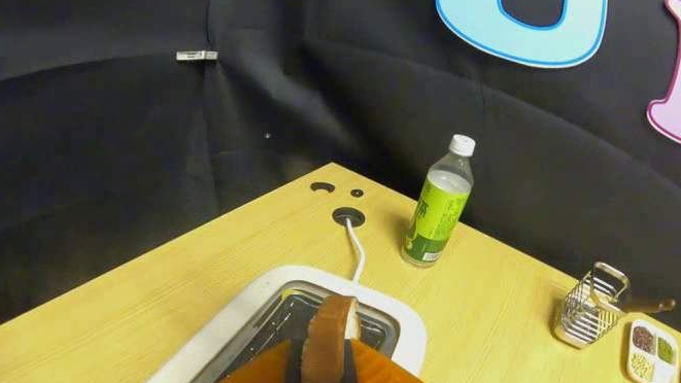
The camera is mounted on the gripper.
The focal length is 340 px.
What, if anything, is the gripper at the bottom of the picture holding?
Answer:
The gripper is holding a piece of bread with a brown crust.
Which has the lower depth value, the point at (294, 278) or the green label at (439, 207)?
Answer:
the point at (294, 278)
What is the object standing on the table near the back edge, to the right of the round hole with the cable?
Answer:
A plastic bottle with a green label
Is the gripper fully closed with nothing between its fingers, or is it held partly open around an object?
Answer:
The gripper is held partly open around an object.
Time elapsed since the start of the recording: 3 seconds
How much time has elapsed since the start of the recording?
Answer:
The time elapsed since the start of the recording is 3 seconds.
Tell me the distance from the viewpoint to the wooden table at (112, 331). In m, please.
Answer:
0.274 m
